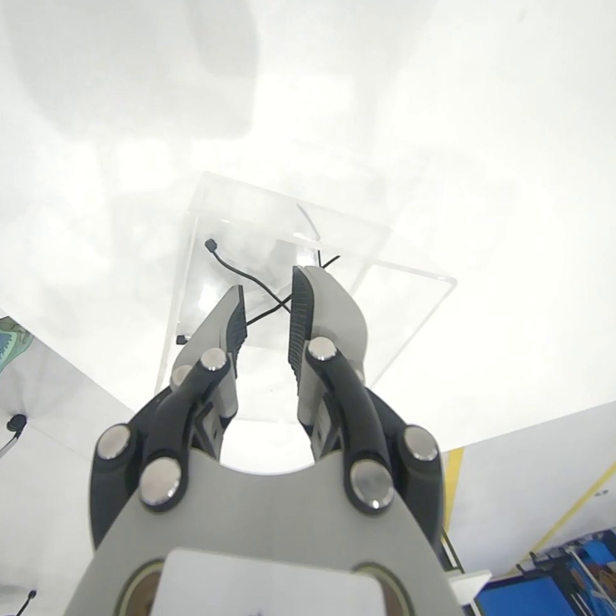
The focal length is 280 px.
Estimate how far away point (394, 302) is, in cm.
15.9
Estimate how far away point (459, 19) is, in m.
0.092
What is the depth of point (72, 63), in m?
0.089
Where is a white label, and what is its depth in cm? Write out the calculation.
Location: (208, 593)
Edge pixels: (157, 592), (382, 592)
Span in the image = 382 - 157 = 225 px
True span: about 3.5 cm
Distance = focal length * true span / span in the image = 280 * 3.5 / 225 = 4.4 cm
